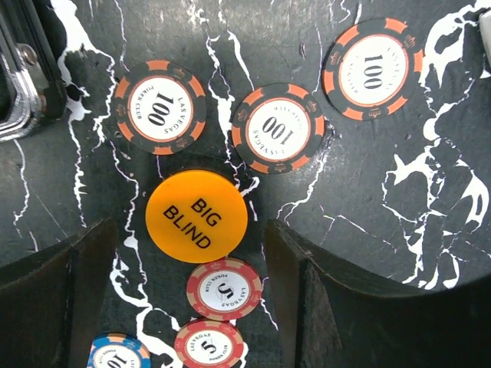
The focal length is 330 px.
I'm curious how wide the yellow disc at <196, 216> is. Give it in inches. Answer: Approximately 1.9 in
